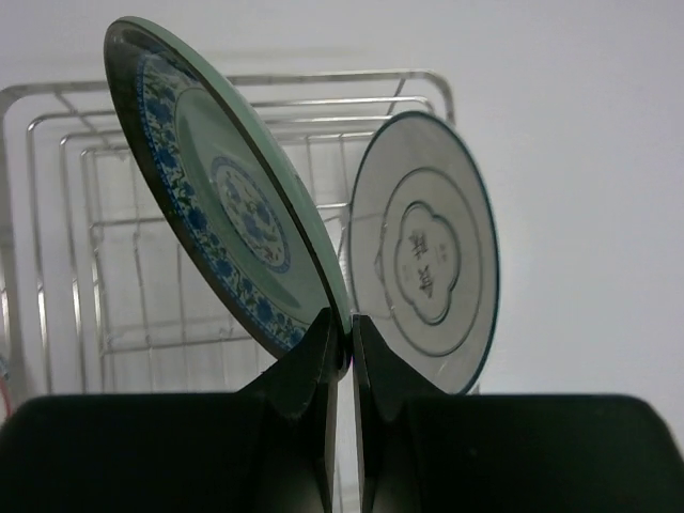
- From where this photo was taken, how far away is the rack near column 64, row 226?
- 371 millimeters, roughly.
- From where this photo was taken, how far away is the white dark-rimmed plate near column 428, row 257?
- 299 millimeters, roughly.
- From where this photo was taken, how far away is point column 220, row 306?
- 386 millimeters, roughly.
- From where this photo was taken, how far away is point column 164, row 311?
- 380 millimeters, roughly.
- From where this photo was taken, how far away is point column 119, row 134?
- 380 millimeters, roughly.
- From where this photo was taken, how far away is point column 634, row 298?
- 438 millimeters, roughly.
